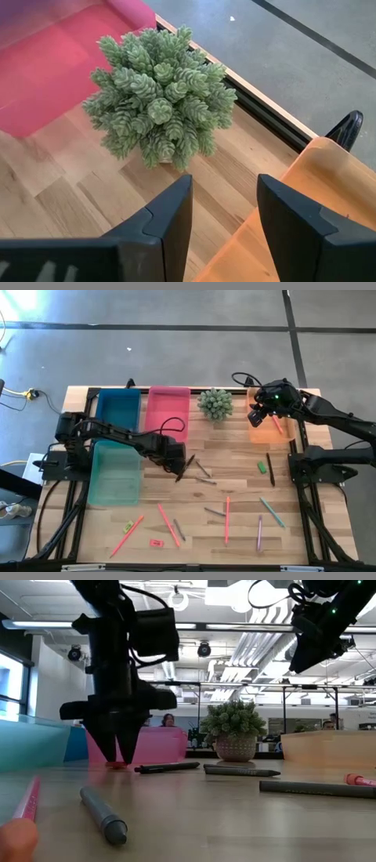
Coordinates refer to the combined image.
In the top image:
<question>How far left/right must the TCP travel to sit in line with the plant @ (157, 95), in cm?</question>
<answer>Left 5.2 centimetres.</answer>
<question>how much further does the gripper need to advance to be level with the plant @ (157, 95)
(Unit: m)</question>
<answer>0.128 metres.</answer>
